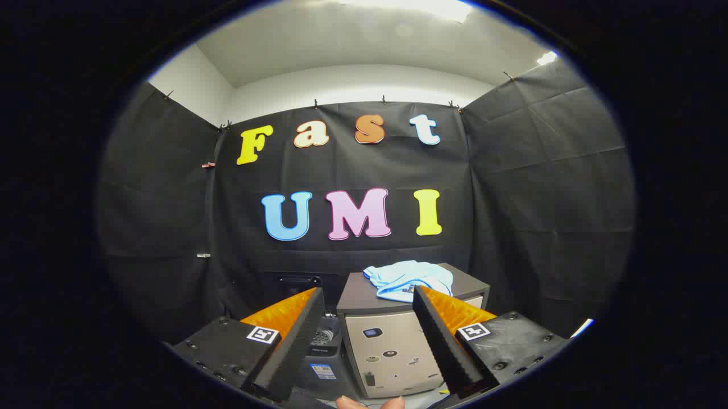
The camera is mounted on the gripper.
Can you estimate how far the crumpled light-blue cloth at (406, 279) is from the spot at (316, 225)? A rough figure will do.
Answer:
~690 mm
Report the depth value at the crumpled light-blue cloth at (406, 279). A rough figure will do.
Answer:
~457 mm
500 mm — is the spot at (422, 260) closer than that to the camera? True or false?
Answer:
False
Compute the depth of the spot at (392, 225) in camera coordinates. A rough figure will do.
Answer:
~1028 mm
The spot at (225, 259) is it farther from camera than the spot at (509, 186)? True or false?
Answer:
True
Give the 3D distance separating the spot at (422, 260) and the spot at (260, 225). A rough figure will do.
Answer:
~987 mm
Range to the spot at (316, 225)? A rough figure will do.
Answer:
~1011 mm
